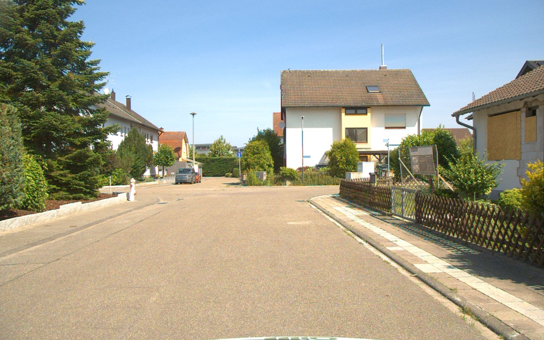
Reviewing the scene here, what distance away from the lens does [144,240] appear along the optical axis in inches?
365

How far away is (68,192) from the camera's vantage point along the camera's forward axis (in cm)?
1750

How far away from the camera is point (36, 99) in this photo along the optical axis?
16.7 metres

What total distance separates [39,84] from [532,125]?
18444mm

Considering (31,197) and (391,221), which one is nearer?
(391,221)

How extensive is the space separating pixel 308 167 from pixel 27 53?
82.1 feet

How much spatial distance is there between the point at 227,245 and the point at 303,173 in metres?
27.5

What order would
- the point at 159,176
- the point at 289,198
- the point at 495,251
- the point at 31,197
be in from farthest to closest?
the point at 159,176 → the point at 289,198 → the point at 31,197 → the point at 495,251

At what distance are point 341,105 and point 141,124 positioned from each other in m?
26.5

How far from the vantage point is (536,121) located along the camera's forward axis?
571 inches

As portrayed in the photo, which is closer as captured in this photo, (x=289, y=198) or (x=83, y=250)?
(x=83, y=250)

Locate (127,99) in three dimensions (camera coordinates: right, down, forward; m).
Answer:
(-19.61, -8.54, 60.03)

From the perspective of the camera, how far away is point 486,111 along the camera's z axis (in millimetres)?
17601

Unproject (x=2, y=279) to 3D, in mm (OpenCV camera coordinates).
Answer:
(-3722, 1451, 6216)

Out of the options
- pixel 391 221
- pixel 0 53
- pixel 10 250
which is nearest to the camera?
pixel 10 250

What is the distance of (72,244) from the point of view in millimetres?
9125

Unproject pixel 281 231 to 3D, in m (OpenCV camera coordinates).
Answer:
(0.12, 1.43, 10.67)

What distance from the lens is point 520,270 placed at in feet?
21.2

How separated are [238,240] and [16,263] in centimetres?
390

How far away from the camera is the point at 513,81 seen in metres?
18.3

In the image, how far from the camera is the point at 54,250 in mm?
8572

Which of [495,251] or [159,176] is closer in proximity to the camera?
[495,251]

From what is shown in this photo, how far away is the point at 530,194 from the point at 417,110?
1477 inches
